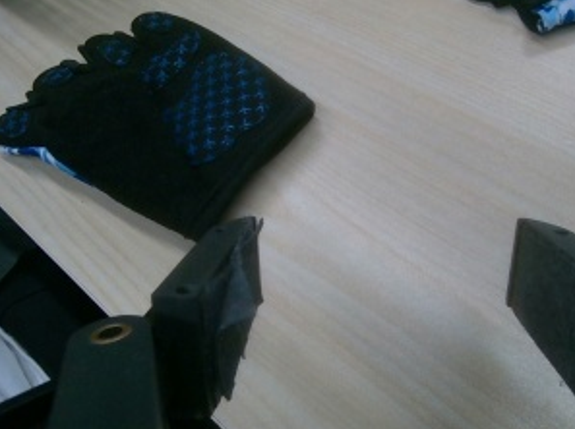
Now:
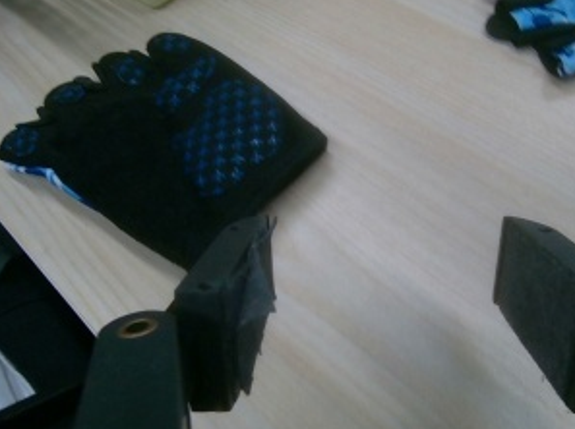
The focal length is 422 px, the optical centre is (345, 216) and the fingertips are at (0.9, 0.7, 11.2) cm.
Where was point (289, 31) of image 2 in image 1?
[272, 5]
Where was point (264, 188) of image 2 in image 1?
[254, 153]
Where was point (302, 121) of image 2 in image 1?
[289, 88]
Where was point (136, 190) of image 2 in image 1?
[128, 161]
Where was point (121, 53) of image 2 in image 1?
[106, 35]
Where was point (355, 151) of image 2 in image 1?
[342, 115]
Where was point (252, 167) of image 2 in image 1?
[242, 133]
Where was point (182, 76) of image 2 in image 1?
[168, 52]
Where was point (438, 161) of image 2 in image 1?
[424, 119]
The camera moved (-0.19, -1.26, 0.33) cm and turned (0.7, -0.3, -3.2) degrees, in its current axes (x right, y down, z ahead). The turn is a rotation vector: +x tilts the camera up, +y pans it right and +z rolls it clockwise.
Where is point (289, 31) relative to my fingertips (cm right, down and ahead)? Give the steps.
Same point in image 1: (272, 5)
Lens distortion: small
Without the rotation = (272, 5) rotated by (-0.7, 0.3, 3.2) degrees = (286, 8)
Shift in y = 8 - 31 = -23 px
Pixels from centre = 8 - 216 = -208 px
Depth = (focal length × move down - pixels from centre × move ahead) / shift = (422 × (-1.26) - (-208) × 0.33) / (-23) = (-531.72 - (-68.64)) / (-23) = -463.08 / (-23) = 20.1 cm
Right of the camera = (x - centre x) × depth / focal length = (289 - 345) × 20.1 / 422 = -2.7 cm
Down from the camera = (y - centre y) × depth / focal length = (31 - 216) × 20.1 / 422 = -8.8 cm
Offset = (right, down, depth) - fingertips = (-2.7, -8.8, 20.1) - (0.9, 0.7, 11.2) = (-3.6, -9.5, 8.9) cm
Is that point where the fingertips would close? no
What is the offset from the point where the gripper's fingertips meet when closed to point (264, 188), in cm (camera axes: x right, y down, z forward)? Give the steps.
Same point in image 1: (254, 153)
Lens distortion: small
Without the rotation = (254, 153) rotated by (-0.7, 0.3, 3.2) degrees = (260, 153)
Shift in y = 153 - 188 = -35 px
Pixels from centre = 153 - 216 = -63 px
Depth = (focal length × move down - pixels from centre × move ahead) / shift = (422 × (-1.26) - (-63) × 0.33) / (-35) = (-531.72 - (-20.79)) / (-35) = -510.93 / (-35) = 14.6 cm
Right of the camera = (x - centre x) × depth / focal length = (264 - 345) × 14.6 / 422 = -2.8 cm
Down from the camera = (y - centre y) × depth / focal length = (188 - 216) × 14.6 / 422 = -1.0 cm
Offset = (right, down, depth) - fingertips = (-2.8, -1.0, 14.6) - (0.9, 0.7, 11.2) = (-3.7, -1.7, 3.4) cm
Is that point where the fingertips would close? no
